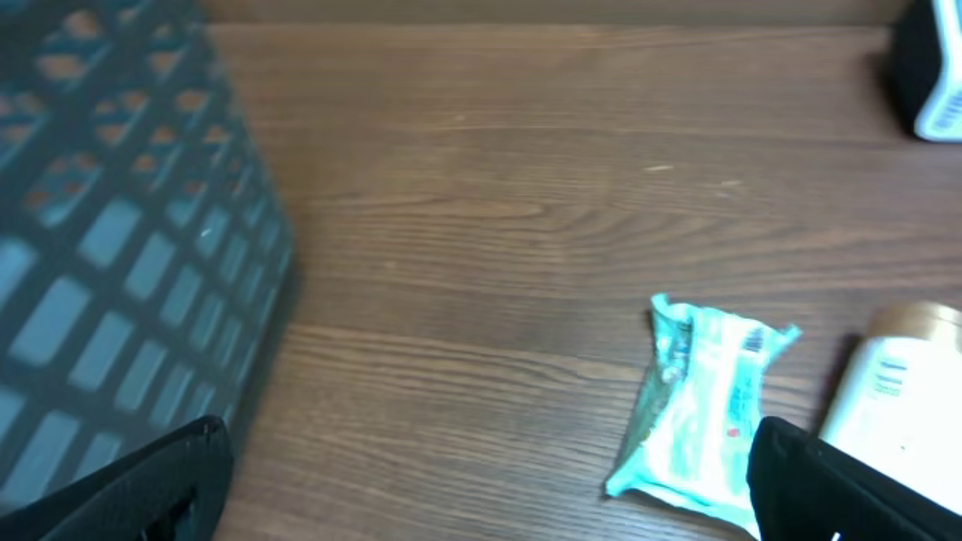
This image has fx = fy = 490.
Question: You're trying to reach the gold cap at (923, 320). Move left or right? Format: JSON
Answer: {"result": "right"}

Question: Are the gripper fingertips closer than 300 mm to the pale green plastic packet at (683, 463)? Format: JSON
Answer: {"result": true}

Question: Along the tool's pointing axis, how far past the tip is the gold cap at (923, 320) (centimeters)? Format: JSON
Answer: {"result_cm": 14.0}

